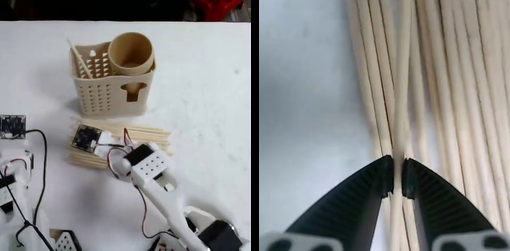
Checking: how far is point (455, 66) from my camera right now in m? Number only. 0.145
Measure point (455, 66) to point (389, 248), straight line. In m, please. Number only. 0.116
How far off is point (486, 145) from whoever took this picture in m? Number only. 0.158
